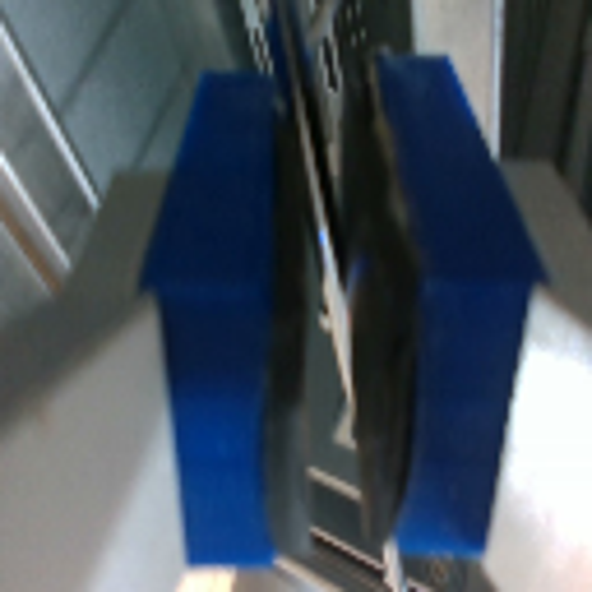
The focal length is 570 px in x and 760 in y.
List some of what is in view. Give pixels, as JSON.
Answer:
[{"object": "thin metal bar", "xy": [339, 326]}]

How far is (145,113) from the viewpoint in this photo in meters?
0.168
